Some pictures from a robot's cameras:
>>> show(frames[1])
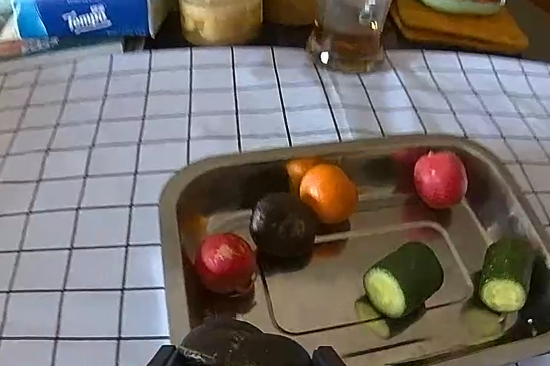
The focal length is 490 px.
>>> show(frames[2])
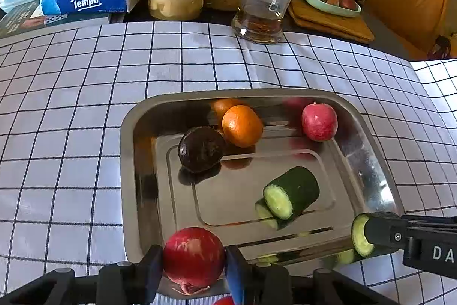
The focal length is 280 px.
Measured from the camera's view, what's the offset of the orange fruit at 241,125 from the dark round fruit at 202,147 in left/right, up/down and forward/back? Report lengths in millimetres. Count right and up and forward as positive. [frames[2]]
[+36, +22, +7]
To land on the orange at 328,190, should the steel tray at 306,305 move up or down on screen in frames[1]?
up
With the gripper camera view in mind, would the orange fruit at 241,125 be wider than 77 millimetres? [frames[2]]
no
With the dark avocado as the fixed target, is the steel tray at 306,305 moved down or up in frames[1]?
up
